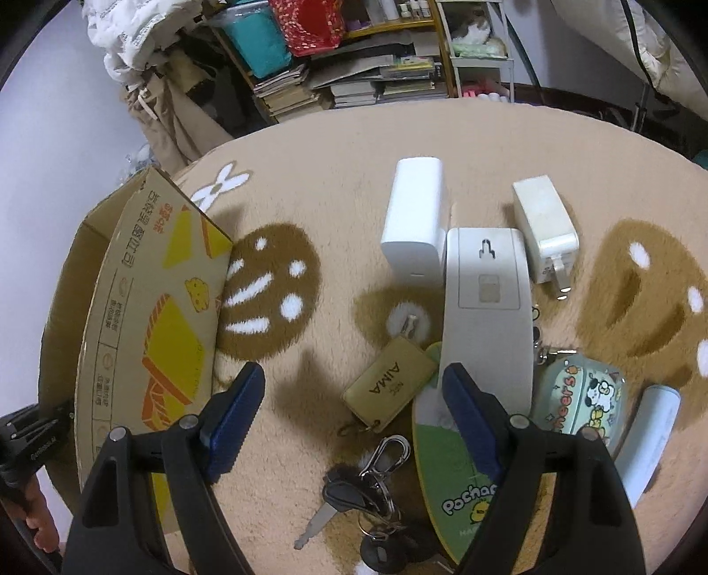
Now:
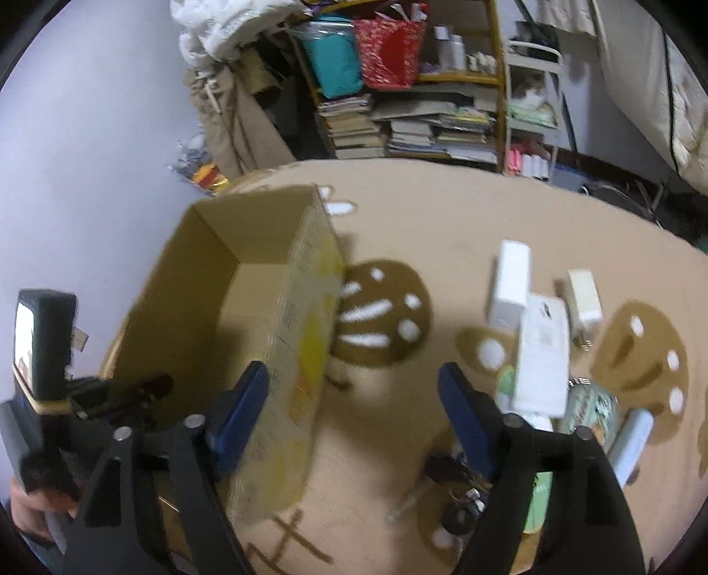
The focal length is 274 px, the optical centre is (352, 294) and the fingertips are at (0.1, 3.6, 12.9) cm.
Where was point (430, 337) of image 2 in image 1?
[317, 311]
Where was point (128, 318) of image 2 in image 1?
[41, 344]
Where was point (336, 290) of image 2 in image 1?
[215, 273]
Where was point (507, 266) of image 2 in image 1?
[402, 191]
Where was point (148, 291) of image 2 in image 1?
[53, 314]
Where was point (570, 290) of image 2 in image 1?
[521, 211]
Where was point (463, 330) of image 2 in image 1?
[365, 295]
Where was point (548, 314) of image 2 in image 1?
[493, 255]
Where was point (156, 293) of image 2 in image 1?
[61, 314]
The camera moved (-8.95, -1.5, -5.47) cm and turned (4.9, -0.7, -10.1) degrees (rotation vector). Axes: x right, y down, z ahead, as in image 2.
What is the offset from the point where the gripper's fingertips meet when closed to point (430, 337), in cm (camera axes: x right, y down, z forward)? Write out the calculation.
In image 1: (317, 311)
Lens distortion: small
Without the rotation = (317, 311) rotated by (-4.9, 0.7, 10.1) degrees = (316, 328)
Disparity in x = 316 - 430 = -114 px
Pixels from centre = 316 - 352 = -36 px
Depth = (focal length * move right - pixels from centre * move ahead) / disparity = (274 * (-8.95) - (-36) * (-5.47)) / (-114) = (-2452.3 - 196.92) / (-114) = -2649.22 / (-114) = 23.2 cm
Right of the camera: about 6.9 cm
Down from the camera: about 3.8 cm
From the fingertips = (right, down, depth) - fingertips = (6.9, 3.8, 23.2) - (0.1, 3.6, 12.9) = (6.8, 0.2, 10.3) cm
Between the fingers? no
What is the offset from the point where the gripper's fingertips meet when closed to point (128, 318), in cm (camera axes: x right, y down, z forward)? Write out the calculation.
In image 1: (41, 344)
Lens distortion: too large to triangulate
Estimated depth: about 16.9 cm
Right of the camera: about -18.4 cm
Down from the camera: about 2.0 cm
From the fingertips = (right, down, depth) - fingertips = (-18.4, 2.0, 16.9) - (0.1, 3.6, 12.9) = (-18.5, -1.6, 4.0) cm
Between the fingers? no
